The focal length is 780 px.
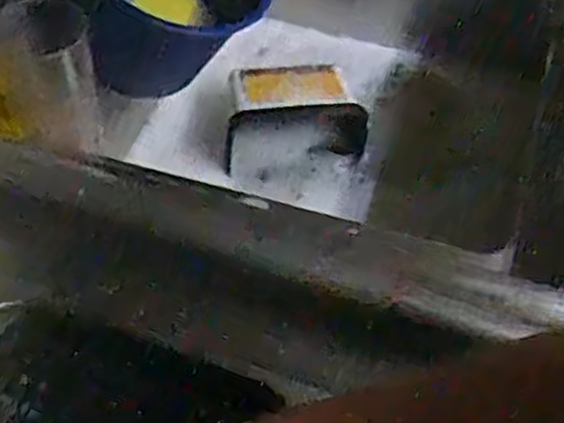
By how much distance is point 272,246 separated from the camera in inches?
25.00

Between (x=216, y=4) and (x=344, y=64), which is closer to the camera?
(x=216, y=4)

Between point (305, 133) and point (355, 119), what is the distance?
70 millimetres

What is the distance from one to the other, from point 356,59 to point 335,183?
10.50 inches

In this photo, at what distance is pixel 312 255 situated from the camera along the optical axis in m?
0.634

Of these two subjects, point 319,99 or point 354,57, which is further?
point 354,57

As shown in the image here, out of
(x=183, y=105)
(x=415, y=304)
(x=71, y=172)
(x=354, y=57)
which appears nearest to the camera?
(x=415, y=304)

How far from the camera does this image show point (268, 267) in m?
0.618

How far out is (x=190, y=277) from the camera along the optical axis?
25.16 inches

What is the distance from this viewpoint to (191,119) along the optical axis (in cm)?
102.5

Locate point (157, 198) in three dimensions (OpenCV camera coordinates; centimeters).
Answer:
(-10.7, -1.1, 66.6)

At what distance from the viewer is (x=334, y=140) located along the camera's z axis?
1.064 meters

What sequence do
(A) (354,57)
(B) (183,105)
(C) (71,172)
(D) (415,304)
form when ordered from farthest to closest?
1. (A) (354,57)
2. (B) (183,105)
3. (C) (71,172)
4. (D) (415,304)

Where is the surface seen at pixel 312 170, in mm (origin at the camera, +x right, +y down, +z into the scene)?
(42, -56, 1059)

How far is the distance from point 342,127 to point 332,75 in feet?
0.248

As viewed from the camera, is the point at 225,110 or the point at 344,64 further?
the point at 344,64

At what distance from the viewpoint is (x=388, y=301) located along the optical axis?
59.9cm

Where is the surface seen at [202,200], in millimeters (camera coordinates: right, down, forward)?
(-70, -10, 684)

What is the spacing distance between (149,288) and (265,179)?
435mm

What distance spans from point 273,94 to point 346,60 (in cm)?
24.4

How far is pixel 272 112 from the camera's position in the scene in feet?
3.409

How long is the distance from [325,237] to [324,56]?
25.06 inches

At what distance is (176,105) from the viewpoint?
1014mm
